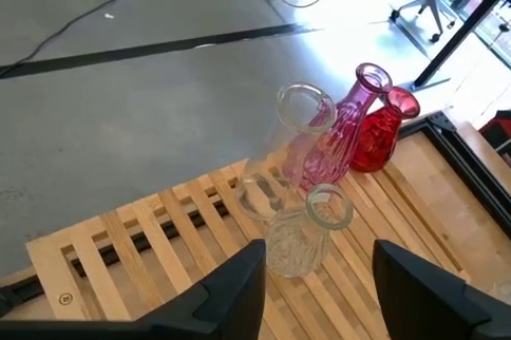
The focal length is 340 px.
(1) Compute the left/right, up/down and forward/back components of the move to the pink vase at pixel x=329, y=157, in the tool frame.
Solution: 3.4 centimetres right, 3.3 centimetres down and 25.7 centimetres forward
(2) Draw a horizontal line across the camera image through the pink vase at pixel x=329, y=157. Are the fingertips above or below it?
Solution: below
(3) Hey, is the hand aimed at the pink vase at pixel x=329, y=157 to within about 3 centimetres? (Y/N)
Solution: N
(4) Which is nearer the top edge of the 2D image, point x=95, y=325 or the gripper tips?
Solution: the gripper tips
